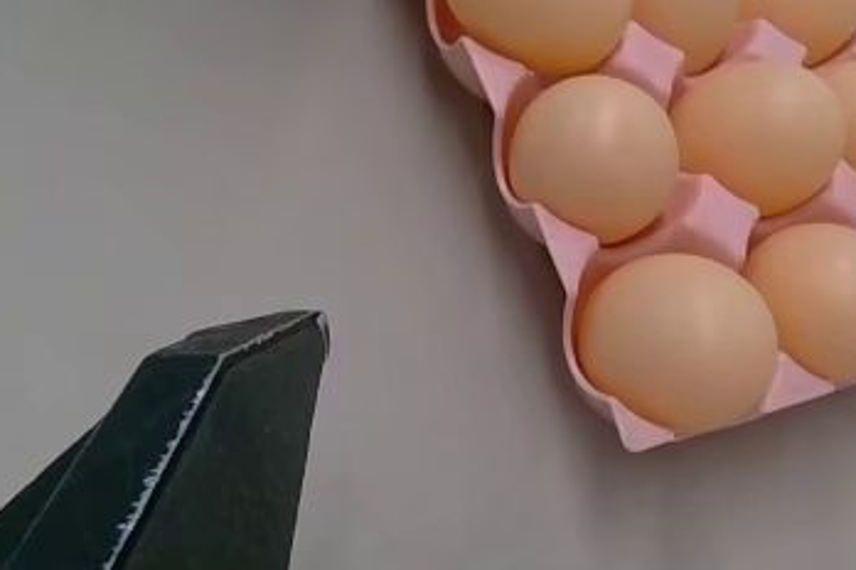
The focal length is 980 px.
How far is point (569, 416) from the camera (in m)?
0.218
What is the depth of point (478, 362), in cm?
21.5
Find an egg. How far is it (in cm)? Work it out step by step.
Location: (677, 337)
Edge pixels: (598, 286), (763, 392)
Size in the image = √((763 - 598)² + (392 - 286)²) = 196 px
Real size ≈ 4.2 cm
Depth = focal length × real size / size in the image = 980 × 4.2 / 196 = 21.0 cm
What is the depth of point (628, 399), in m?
0.201
